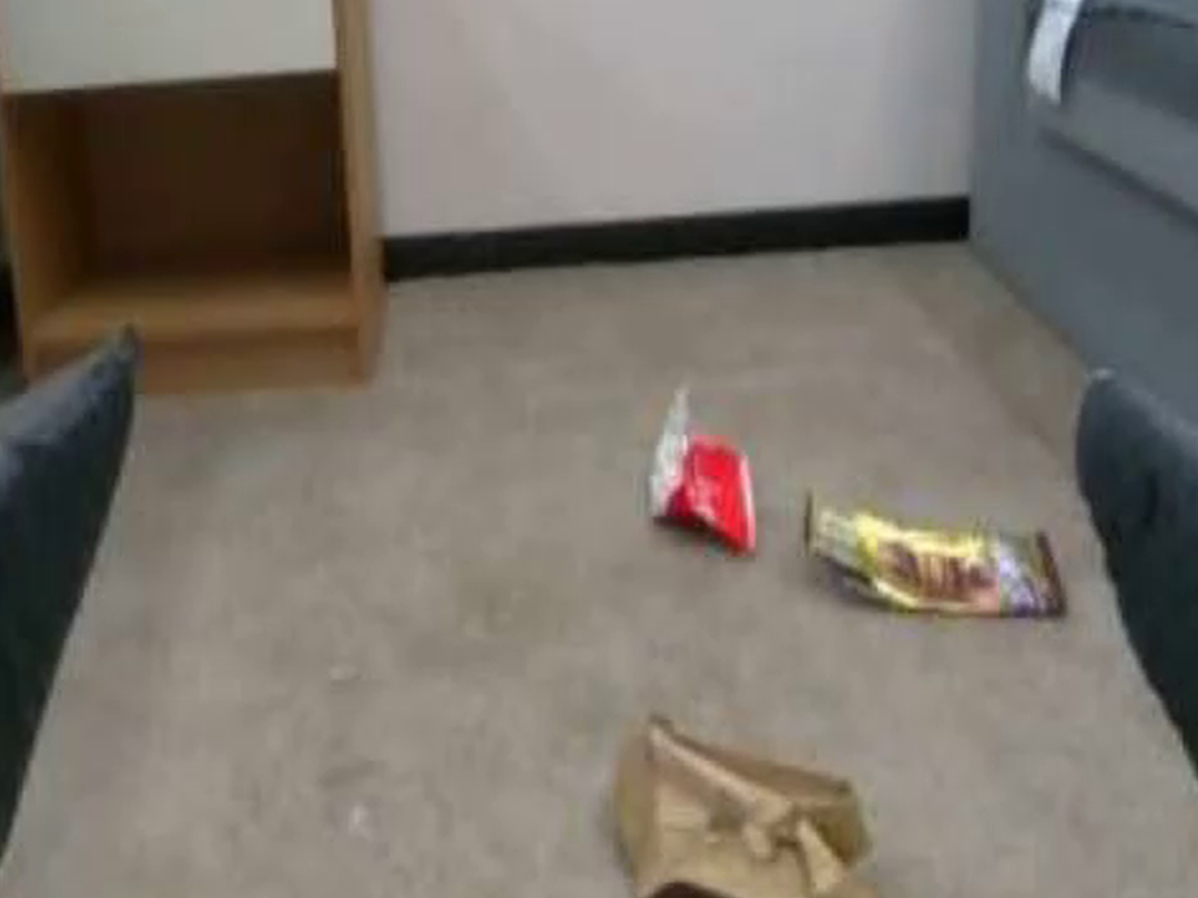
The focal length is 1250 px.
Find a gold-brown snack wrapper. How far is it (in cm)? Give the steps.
Location: (932, 560)
Edge pixels: (808, 548), (1062, 587)
Apparent size = √((1062 - 808)² + (587 - 548)²) = 257 px
Real size ≈ 20.5 cm
Distance from the camera = focal length · real size / apparent size = 1250 · 20.5 / 257 = 99.7 cm
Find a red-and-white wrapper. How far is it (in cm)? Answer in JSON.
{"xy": [703, 482], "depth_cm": 114.8}
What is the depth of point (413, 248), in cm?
175.8
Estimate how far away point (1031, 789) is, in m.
0.832
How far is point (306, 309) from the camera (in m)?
1.465
